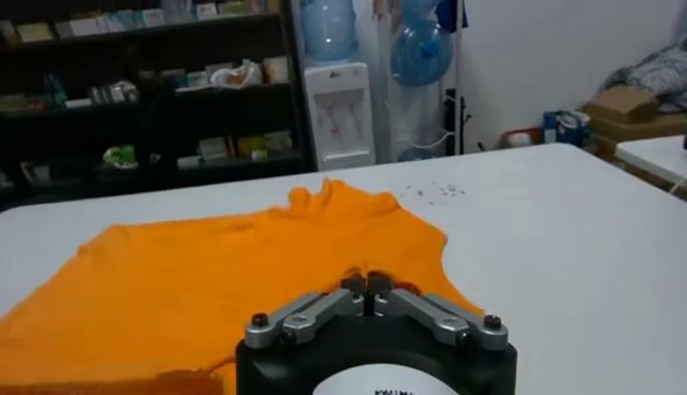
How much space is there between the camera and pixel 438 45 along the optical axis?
1.495m

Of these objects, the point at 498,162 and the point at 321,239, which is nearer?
the point at 321,239

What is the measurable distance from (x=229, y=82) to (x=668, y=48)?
2377 mm

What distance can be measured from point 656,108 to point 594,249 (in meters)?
1.941

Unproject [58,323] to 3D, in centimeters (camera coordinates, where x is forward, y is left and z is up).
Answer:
(40.4, 33.5, -14.4)

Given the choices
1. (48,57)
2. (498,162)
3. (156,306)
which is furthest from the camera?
(48,57)

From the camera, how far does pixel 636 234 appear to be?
427 millimetres

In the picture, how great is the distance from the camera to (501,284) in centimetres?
37.8

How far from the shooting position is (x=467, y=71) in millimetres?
2012

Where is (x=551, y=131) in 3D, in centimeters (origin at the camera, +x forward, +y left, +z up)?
(203.9, -119.0, 39.3)

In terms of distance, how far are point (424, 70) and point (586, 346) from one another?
1.446 meters

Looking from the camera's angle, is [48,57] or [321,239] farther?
[48,57]

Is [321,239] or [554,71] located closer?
[321,239]

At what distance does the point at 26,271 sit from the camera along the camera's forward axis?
1.706 ft

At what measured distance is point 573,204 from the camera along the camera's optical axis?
0.504 meters

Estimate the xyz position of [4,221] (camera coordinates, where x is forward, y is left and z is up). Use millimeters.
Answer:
(693, 680, -45)

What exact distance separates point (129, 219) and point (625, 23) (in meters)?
2.539

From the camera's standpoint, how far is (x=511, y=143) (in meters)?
2.049

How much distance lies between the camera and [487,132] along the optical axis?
2178 millimetres

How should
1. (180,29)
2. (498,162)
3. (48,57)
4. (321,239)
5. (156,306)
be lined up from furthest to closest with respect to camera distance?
(48,57) → (180,29) → (498,162) → (321,239) → (156,306)

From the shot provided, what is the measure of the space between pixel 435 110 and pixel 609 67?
1034 millimetres

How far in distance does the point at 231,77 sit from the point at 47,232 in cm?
123.2

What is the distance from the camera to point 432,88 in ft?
6.676
